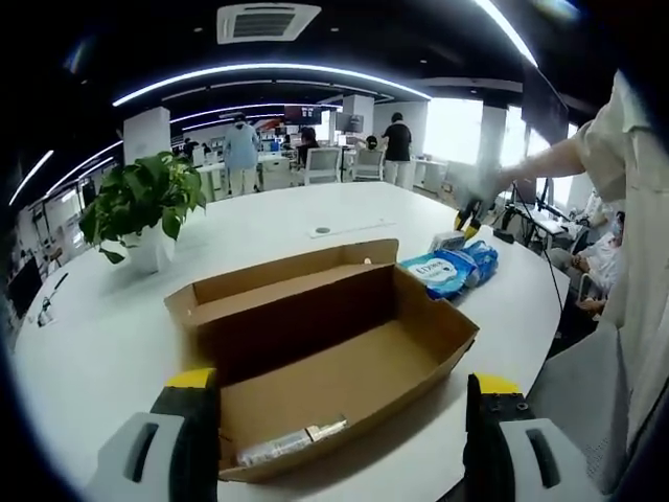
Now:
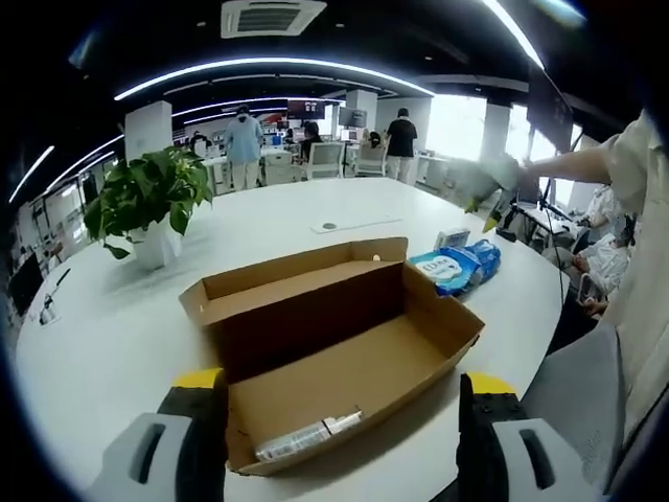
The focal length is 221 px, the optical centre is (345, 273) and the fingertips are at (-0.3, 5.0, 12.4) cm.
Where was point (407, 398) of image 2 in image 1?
[397, 406]
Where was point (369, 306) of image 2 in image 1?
[359, 310]
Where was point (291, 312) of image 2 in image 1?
[279, 314]
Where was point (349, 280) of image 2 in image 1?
[337, 283]
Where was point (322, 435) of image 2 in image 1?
[304, 443]
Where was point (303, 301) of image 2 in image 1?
[290, 304]
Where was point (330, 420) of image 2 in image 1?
[313, 428]
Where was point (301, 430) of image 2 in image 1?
[285, 437]
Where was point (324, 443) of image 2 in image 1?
[306, 451]
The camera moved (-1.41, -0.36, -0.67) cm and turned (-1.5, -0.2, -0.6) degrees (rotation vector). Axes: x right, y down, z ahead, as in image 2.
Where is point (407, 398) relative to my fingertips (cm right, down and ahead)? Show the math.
Match in image 1: (397, 406)
Lens distortion: too large to triangulate
Depth ≈ 18.2 cm
Right of the camera ≈ 5.9 cm
Down from the camera ≈ 12.0 cm
From the fingertips = (right, down, depth) − fingertips = (5.9, 12.0, 18.2) − (-0.3, 5.0, 12.4) = (6.2, 7.0, 5.8) cm
If I closed now, would that point be between the fingertips? no
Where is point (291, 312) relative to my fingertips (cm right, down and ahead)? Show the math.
Match in image 1: (279, 314)
Lens distortion: too large to triangulate
Depth ≈ 25.1 cm
Right of the camera ≈ -6.3 cm
Down from the camera ≈ 4.5 cm
From the fingertips = (right, down, depth) − fingertips = (-6.3, 4.5, 25.1) − (-0.3, 5.0, 12.4) = (-6.0, -0.5, 12.7) cm
If I closed now, would that point be between the fingertips? no
